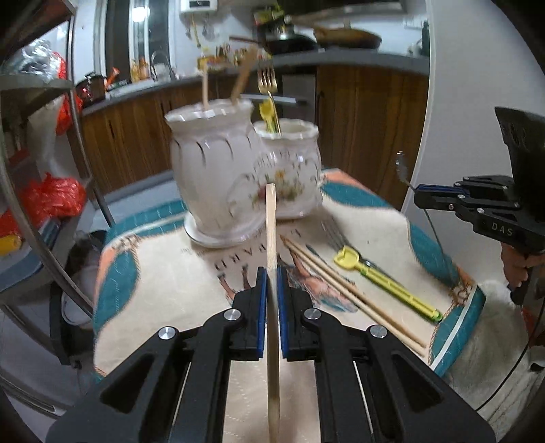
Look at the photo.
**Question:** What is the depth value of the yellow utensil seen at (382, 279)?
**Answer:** The yellow utensil seen at (382, 279) lies at roughly 187 millimetres from the camera.

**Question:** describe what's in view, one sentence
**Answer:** A black gripper reaches over a printed cloth with wooden sticks, a yellow-handled utensil and two white flowered holders on it, with a kitchen counter behind and another black gripper at the right.

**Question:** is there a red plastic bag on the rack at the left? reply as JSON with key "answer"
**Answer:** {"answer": "yes"}

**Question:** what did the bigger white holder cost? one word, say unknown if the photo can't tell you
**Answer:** Unknown

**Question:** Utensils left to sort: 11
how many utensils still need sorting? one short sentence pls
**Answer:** There are 11 utensils left to sort.

